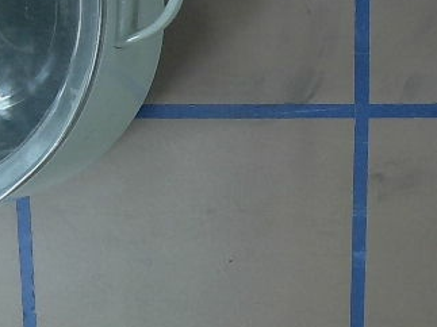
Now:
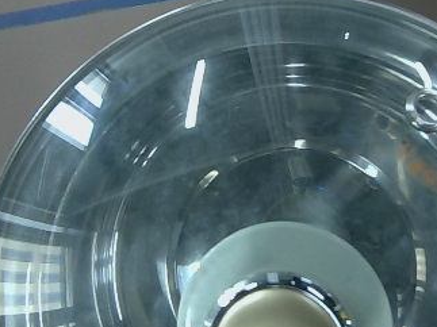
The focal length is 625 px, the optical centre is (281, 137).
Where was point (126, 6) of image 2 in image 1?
out of view
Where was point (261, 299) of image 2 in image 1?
out of view
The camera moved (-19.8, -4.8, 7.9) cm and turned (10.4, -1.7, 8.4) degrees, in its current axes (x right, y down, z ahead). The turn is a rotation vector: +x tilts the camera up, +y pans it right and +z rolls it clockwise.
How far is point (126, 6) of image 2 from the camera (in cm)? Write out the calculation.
In image 1: out of view, so can't triangulate
Depth ≈ 37.7 cm
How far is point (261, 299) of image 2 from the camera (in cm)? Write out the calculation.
In image 1: out of view, so can't triangulate
Depth ≈ 16.9 cm
